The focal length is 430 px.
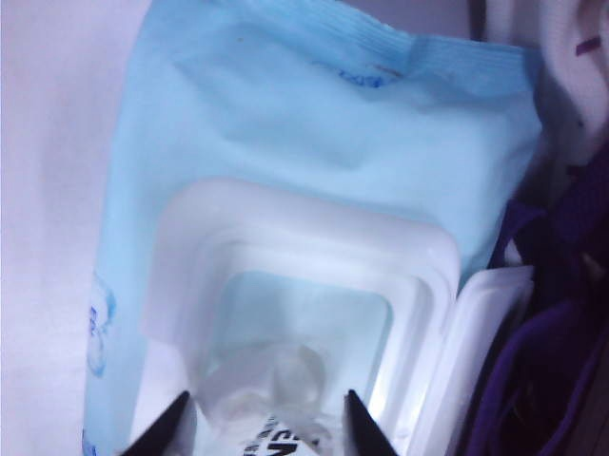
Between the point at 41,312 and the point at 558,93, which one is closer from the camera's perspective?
the point at 558,93

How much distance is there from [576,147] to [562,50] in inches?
1.06

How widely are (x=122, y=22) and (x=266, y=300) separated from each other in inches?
4.00

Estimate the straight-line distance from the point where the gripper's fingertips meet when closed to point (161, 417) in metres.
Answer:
0.023

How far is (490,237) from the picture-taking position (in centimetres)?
14.4

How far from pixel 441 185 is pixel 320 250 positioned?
1.68 inches

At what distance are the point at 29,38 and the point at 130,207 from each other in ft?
0.218

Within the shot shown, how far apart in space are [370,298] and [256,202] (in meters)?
0.049

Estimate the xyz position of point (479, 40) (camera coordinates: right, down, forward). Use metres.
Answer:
(0.062, -0.068, 0.158)

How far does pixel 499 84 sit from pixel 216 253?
0.105 m

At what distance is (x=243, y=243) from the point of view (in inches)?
5.03

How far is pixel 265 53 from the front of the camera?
13.0 centimetres

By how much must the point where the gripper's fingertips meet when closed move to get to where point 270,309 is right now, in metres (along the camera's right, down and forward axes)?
(-0.003, -0.011, 0.039)

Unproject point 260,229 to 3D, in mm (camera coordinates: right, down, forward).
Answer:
(-14, 1, 126)

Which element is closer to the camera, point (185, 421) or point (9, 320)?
point (185, 421)

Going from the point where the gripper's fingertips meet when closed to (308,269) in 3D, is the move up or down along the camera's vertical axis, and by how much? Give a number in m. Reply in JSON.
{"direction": "up", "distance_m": 0.024}

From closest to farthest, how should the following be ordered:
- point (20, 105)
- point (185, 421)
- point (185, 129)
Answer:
point (185, 421)
point (185, 129)
point (20, 105)

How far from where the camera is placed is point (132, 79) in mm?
126

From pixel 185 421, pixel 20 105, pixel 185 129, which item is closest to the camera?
pixel 185 421

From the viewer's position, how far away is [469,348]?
5.96 inches

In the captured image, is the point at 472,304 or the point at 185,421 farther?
the point at 472,304

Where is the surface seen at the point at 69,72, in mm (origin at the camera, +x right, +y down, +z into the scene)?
(-79, -51, 143)

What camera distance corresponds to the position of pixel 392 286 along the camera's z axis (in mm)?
139

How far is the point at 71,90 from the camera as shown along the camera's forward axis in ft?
0.473

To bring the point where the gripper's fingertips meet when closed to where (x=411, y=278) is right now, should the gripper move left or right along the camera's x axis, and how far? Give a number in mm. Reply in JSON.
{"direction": "right", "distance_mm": 41}

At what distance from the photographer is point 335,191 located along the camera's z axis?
0.419 feet

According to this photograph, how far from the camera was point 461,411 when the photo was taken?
157mm
